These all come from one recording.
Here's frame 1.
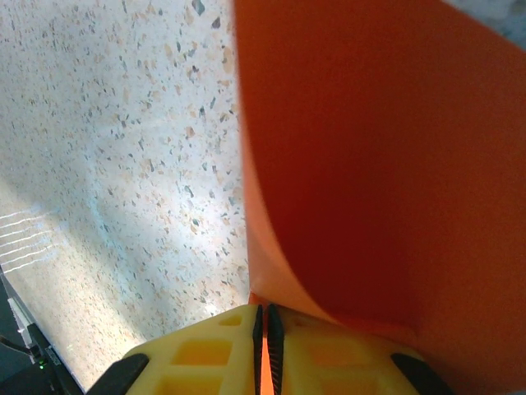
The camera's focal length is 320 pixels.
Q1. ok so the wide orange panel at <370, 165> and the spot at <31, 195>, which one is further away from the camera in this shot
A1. The spot at <31, 195>.

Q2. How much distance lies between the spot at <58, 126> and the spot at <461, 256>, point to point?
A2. 18.7 cm.

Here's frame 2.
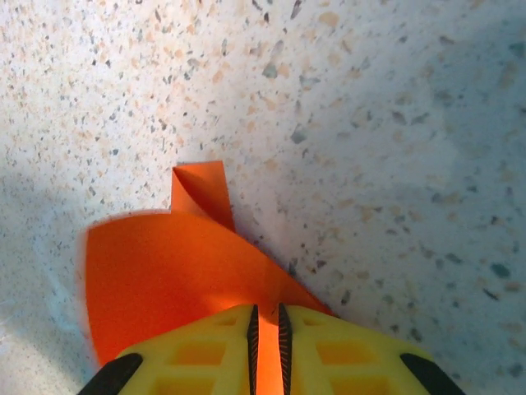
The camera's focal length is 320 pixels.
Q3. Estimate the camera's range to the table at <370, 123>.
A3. 6.9 cm.

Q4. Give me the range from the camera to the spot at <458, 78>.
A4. 5.8 cm.

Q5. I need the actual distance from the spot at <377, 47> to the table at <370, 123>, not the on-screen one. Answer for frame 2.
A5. 1.5 cm.

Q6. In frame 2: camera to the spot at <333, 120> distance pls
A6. 7.3 cm.

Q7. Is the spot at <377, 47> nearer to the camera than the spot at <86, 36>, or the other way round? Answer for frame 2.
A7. The spot at <377, 47>.

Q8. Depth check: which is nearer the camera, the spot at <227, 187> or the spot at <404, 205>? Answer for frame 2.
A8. The spot at <404, 205>.

